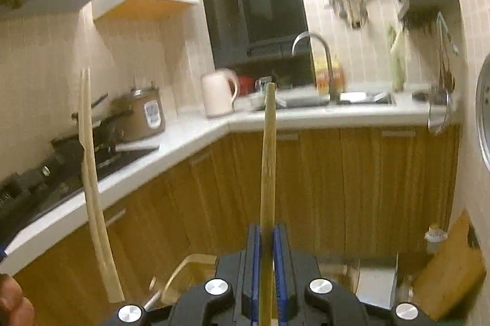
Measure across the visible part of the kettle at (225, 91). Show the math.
Actual size ≈ 19.6 cm
Endpoints: (202, 95), (239, 89)
Size in the image = √((239 - 202)² + (95 - 89)²) = 37 px
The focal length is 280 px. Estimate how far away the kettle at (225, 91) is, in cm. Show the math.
Distance from the camera = focal length · actual size / size in the image = 280 · 19.6 / 37 = 148.3 cm
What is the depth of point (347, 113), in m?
1.067
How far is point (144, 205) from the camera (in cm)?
83.3
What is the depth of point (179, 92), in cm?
170.4
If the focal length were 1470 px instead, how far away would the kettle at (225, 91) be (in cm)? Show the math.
Distance from the camera = focal length · actual size / size in the image = 1470 · 19.6 / 37 = 778.7 cm
